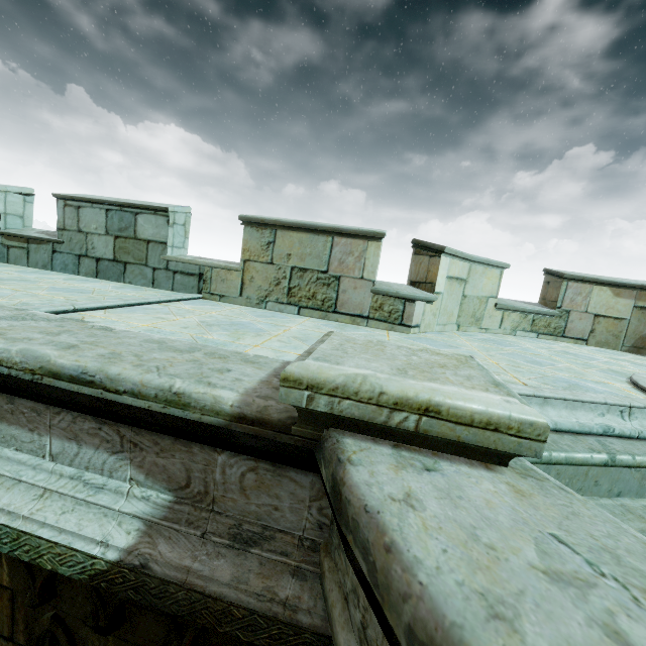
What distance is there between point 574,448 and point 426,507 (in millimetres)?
1872

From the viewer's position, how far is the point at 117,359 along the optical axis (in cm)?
168

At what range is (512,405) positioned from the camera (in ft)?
3.80

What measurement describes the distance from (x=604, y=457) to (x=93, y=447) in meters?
3.17

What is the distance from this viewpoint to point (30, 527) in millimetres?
1722

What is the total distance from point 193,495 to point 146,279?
494 centimetres

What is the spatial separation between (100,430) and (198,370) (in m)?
0.69

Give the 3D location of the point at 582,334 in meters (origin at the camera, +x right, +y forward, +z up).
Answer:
(5.57, 6.92, -0.25)

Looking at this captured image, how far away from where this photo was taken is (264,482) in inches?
64.5

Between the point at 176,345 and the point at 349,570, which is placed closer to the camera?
the point at 349,570

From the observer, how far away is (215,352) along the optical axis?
80.8 inches

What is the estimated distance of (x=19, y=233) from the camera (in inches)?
239

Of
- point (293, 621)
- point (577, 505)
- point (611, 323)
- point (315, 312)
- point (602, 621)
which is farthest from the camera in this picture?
point (611, 323)

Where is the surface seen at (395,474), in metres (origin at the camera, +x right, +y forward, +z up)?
(0.24, 1.08, -0.51)

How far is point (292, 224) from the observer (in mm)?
5043

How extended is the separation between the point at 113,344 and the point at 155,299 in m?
2.73

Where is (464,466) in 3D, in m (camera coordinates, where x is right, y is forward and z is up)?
(0.52, 1.19, -0.53)

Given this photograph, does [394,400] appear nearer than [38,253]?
Yes

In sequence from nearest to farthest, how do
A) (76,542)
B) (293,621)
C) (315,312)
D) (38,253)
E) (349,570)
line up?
1. (349,570)
2. (293,621)
3. (76,542)
4. (315,312)
5. (38,253)

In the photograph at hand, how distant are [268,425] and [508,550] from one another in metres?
0.94

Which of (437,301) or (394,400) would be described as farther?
(437,301)

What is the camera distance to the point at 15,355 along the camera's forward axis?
165cm

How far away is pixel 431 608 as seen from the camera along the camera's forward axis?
66 cm
